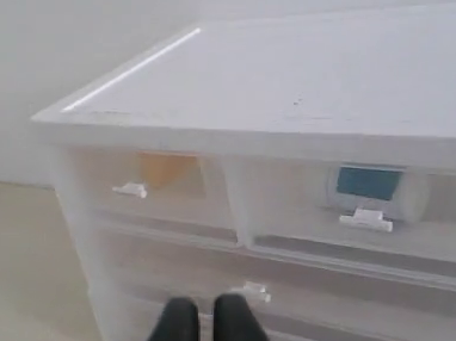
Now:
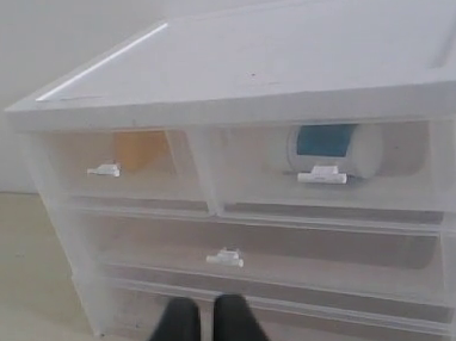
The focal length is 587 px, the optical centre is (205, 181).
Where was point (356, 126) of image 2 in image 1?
[405, 172]
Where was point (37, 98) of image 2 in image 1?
[64, 107]
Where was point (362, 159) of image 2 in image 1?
[408, 204]
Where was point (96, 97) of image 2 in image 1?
[126, 113]
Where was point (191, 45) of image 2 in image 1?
[226, 60]
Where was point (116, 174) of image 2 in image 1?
[142, 195]
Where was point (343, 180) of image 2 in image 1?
[388, 228]
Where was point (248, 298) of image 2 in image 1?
[272, 332]
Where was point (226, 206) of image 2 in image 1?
[256, 239]
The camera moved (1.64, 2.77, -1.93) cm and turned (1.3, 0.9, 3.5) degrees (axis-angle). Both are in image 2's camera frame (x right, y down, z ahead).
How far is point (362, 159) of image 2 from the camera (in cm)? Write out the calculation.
In image 1: (408, 204)
Lens distortion: small
Corrected for the turn = (408, 204) rotated by (-1.3, -0.9, -3.5) degrees = (399, 205)
Shift in y = 205 − 159 = 46 px
Pixels from centre = 205 − 181 = 24 px
Depth = (focal length × move down − pixels from centre × move ahead) / shift = (587 × 2.77 − 24 × (-1.93)) / 46 = (1625.99 − (-46.32)) / 46 = 1672.31 / 46 = 36.4 cm
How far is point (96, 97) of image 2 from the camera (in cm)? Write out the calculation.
In image 1: (126, 113)
Lens distortion: small
Corrected for the turn = (126, 113) rotated by (-1.3, -0.9, -3.5) degrees = (113, 132)
Shift in y = 132 − 97 = 35 px
Pixels from centre = 132 − 181 = -49 px
Depth = (focal length × move down − pixels from centre × move ahead) / shift = (587 × 2.77 − (-49) × (-1.93)) / 35 = (1625.99 − 94.57) / 35 = 1531.42 / 35 = 43.8 cm
